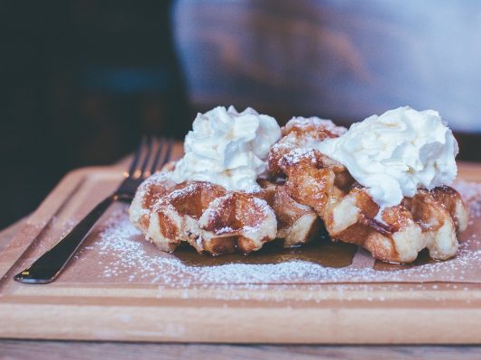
If I drew a straight line from the waffle @ <366, 215> to the whipped cream dollop @ <397, 153>, how long would it be? ~3.4 centimetres.
Can you tell how far the silver fork @ <87, 224> is from the camera? ~49.4 centimetres.
i need the depth for the whipped cream dollop @ <397, 153> ~47.1 centimetres.
Judging from the image, how far is the silver fork @ <87, 224> from the surface at <200, 160>? ~6.6 centimetres.
The surface at <285, 226> to the surface at <192, 300>, how far? ~6.6 centimetres.
For my depth test, please say which of the surface at <200, 160> and the surface at <192, 300> is the farther object. The surface at <200, 160>.
